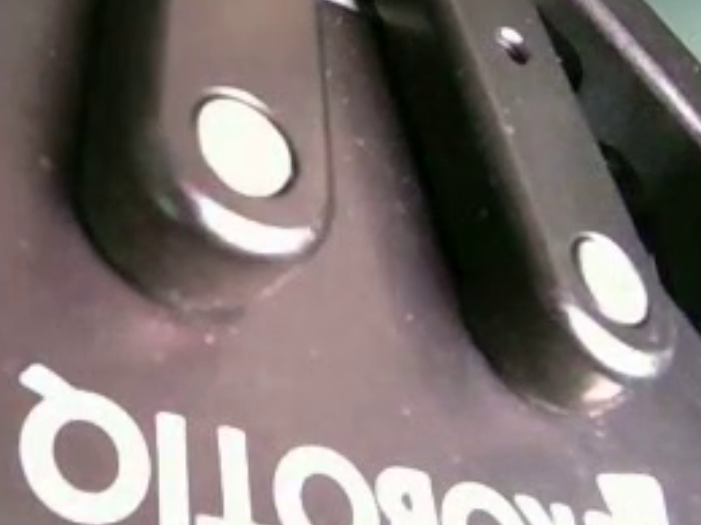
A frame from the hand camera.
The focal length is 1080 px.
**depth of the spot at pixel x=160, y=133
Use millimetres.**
Its depth is about 69 mm.

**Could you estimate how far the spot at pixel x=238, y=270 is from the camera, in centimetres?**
Close to 7.1 cm.

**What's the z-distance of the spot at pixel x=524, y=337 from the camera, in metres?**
Around 0.085 m.

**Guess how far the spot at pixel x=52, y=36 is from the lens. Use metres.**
It's about 0.080 m away.

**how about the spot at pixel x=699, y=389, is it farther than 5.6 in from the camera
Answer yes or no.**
No

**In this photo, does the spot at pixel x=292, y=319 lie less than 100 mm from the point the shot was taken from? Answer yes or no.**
Yes

